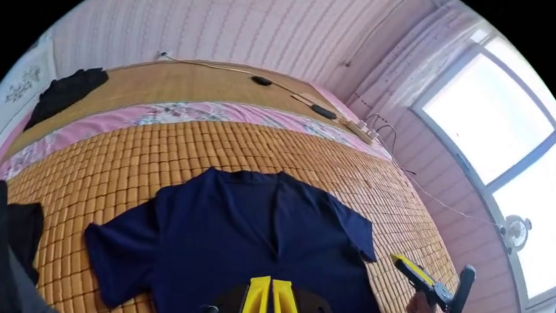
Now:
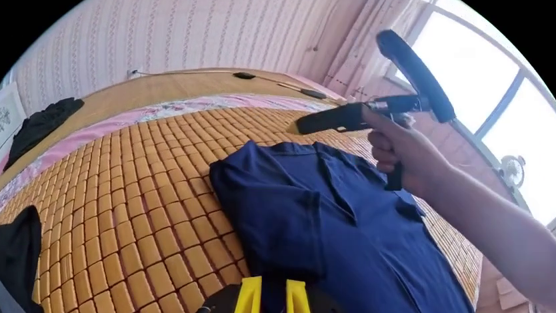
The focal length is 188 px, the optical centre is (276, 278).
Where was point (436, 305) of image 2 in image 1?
out of view
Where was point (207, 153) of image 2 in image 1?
[175, 173]
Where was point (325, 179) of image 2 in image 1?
[270, 212]
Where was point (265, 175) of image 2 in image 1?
[210, 202]
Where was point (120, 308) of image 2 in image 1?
[83, 289]
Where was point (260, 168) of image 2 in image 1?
[209, 195]
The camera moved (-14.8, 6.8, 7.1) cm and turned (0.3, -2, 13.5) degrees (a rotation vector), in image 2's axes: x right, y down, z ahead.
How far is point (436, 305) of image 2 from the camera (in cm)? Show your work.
In image 1: out of view, so can't triangulate
Depth by eye ~ 31.7 cm
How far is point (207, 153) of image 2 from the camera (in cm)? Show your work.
In image 1: (175, 173)
Lens distortion: too large to triangulate
Depth by eye ~ 33.3 cm
